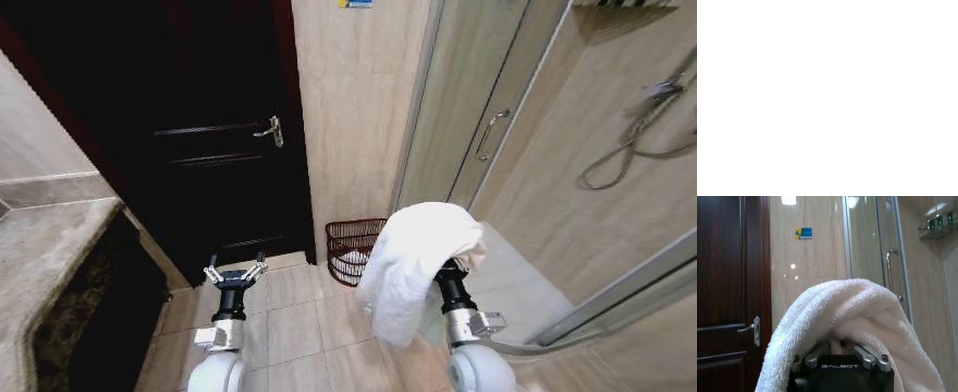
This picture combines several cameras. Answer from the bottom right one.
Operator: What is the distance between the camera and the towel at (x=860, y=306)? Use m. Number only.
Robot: 0.141
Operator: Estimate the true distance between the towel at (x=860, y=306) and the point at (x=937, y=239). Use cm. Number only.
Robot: 133.2
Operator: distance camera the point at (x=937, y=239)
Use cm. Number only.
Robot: 108.7
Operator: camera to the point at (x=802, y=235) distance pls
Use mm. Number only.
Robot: 905
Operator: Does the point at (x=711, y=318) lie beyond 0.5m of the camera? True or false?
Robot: True
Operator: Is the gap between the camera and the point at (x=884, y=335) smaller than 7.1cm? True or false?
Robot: False
